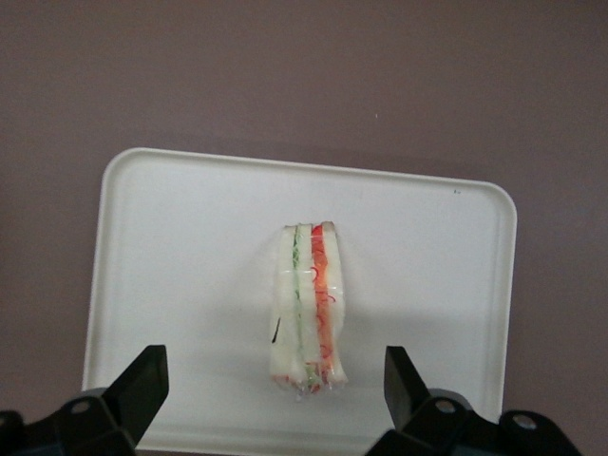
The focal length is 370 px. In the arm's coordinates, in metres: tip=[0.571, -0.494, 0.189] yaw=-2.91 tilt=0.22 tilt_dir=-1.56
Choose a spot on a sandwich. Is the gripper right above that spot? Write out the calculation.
Sandwich: at (309, 304)
Where the gripper would land: (282, 311)
Error right in the image ≈ 0.020 m
Error up in the image ≈ 0.006 m
Image right, in the arm's axes = (cos(yaw), sin(yaw)) = (cos(-2.91), sin(-2.91)) = (-0.973, -0.230)
Image up, in the arm's axes = (-sin(yaw), cos(yaw)) = (0.230, -0.973)
Move = error right × image right + error up × image up = 0.020 × (-0.973, -0.230) + 0.006 × (0.230, -0.973) = (-0.018, -0.010) m
Goal = tip + move = (0.571, -0.494) + (-0.018, -0.010) = (0.553, -0.504) m
Distance to move = √((-0.018)² + (-0.010)²) = 0.021 m
Lined up (within 0.02 m)? 0.021 ≥ 0.02, so no
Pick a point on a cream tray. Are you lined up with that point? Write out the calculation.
Cream tray: at (180, 247)
Where the gripper would land: (282, 311)
Error right in the image ≈ -0.094 m
Error up in the image ≈ 0.048 m
Image right, in the arm's axes = (cos(yaw), sin(yaw)) = (cos(-2.91), sin(-2.91)) = (-0.973, -0.230)
Image up, in the arm's axes = (-sin(yaw), cos(yaw)) = (0.230, -0.973)
Move = error right × image right + error up × image up = -0.094 × (-0.973, -0.230) + 0.048 × (0.230, -0.973) = (0.103, -0.025) m
Goal = tip + move = (0.571, -0.494) + (0.103, -0.025) = (0.674, -0.519) m
Distance to move = √(0.103² + (-0.025)²) = 0.106 m
Lined up (within 0.02 m)? 0.106 ≥ 0.02, so no
